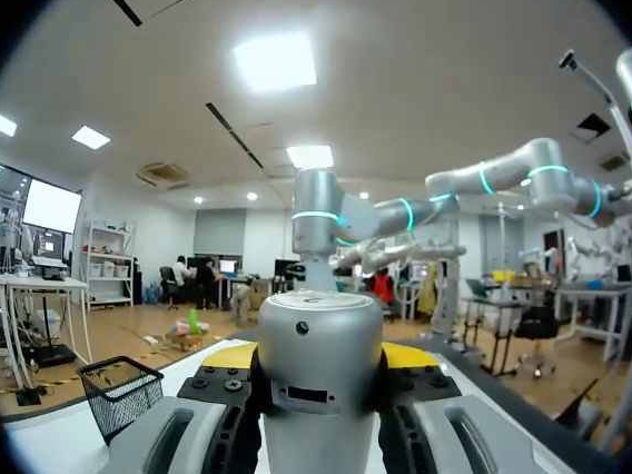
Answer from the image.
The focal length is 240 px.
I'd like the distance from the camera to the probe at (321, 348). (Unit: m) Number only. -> 0.071
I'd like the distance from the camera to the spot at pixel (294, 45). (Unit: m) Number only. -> 1.332
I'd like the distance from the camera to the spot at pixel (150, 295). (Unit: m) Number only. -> 4.258
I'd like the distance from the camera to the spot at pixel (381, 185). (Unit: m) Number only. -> 4.149
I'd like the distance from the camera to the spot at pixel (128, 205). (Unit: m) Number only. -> 3.839
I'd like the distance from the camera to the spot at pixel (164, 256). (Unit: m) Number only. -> 4.839
